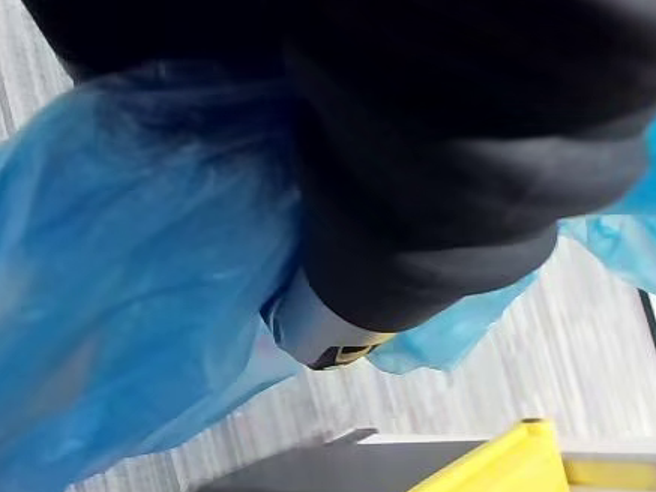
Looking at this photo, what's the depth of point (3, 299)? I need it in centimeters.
Somewhere near 10.7 cm.

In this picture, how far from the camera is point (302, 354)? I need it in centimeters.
Around 12.1 cm.

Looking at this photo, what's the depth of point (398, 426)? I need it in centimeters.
Around 101.3 cm.

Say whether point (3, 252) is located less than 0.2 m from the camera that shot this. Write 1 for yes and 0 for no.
1

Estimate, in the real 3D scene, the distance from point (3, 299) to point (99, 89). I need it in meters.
They're about 0.060 m apart.

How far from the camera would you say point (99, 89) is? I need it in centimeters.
Close to 8.4 cm.

